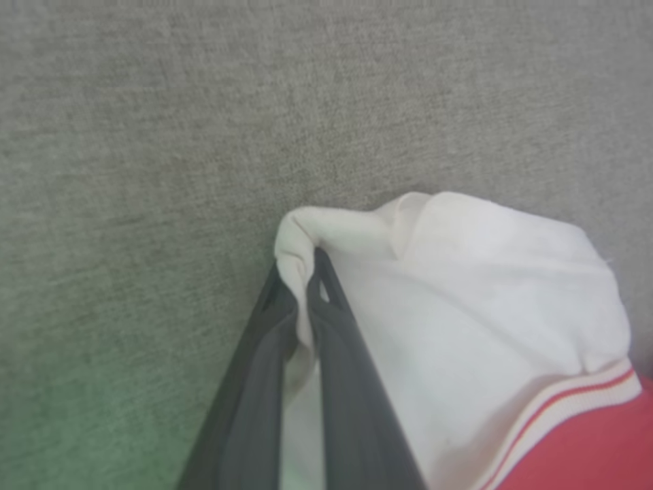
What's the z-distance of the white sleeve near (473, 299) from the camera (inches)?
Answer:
4.5
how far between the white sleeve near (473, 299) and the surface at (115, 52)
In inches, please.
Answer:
5.0
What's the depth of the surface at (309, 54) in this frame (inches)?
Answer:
3.7
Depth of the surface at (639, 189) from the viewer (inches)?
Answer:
5.8
